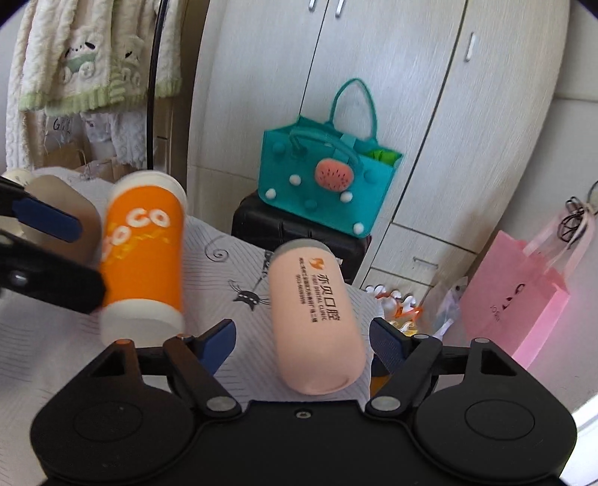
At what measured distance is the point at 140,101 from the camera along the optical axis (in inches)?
24.76

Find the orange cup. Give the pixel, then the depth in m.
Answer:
[144, 258], 0.163 m

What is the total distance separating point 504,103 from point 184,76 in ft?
3.252

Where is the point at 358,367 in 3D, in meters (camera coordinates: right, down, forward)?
(0.036, 0.068, 0.168)

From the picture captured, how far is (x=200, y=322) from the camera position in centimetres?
21.2

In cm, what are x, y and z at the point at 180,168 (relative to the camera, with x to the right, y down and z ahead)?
(-51.0, -38.7, 104.1)

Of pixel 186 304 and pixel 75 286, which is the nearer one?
pixel 75 286

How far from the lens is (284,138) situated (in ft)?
1.823

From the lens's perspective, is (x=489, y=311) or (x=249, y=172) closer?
(x=489, y=311)

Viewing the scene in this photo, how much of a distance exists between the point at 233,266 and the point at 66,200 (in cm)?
18.0

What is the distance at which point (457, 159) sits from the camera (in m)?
0.668

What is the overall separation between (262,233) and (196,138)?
0.420 m

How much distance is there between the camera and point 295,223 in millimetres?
671

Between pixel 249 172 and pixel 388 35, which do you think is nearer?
pixel 388 35

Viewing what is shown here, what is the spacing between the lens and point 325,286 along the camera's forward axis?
193 mm

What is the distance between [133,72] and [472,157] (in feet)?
3.281

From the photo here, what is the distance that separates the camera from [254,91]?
676 millimetres

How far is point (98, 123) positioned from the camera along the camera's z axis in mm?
869
